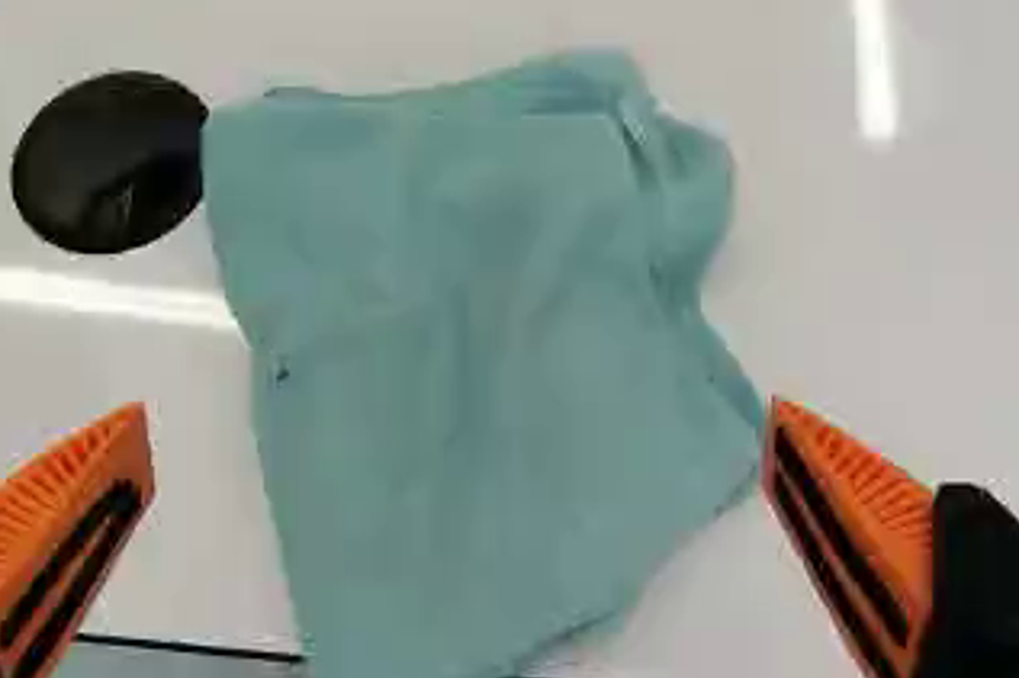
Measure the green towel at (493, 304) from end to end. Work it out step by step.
True size ≈ 20.7 cm
Opposite edges: (446, 86), (564, 633)
Apparent size = √((564 − 446)² + (633 − 86)²) = 560 px
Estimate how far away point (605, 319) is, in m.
0.266
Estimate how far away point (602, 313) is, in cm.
26.6
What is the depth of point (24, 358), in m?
0.305
